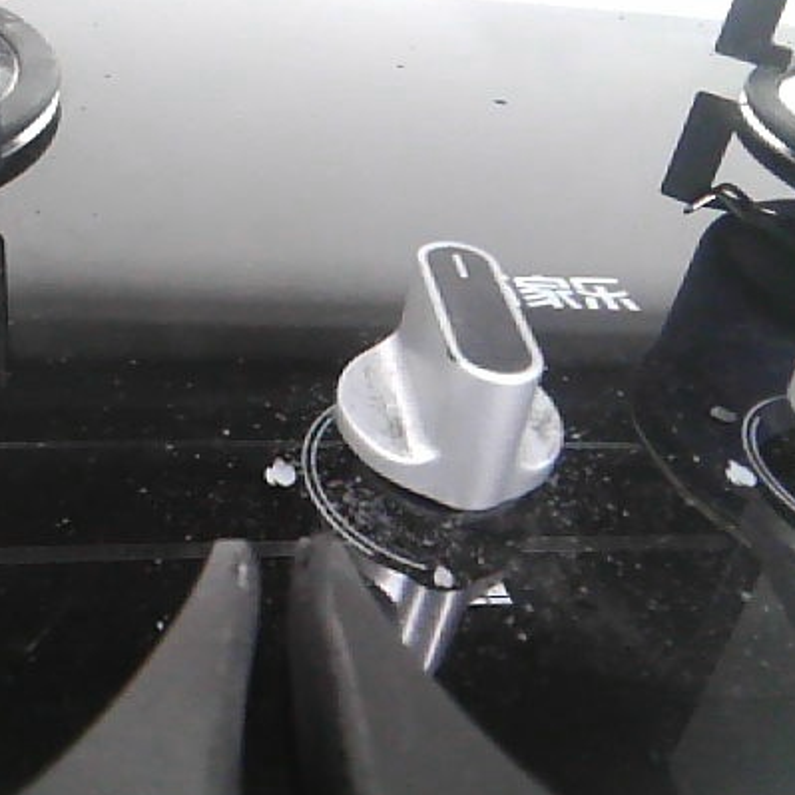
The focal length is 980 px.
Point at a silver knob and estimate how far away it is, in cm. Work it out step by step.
Location: (445, 411)
Endpoints: (405, 487), (517, 308)
Apparent span = √((517 − 405)² + (487 − 308)²) = 211 px
Actual span ≈ 3.6 cm
Distance = focal length × actual span / apparent span = 980 × 3.6 / 211 = 16.7 cm
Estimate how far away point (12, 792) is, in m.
0.132
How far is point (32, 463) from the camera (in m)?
0.187
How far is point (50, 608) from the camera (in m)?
0.159
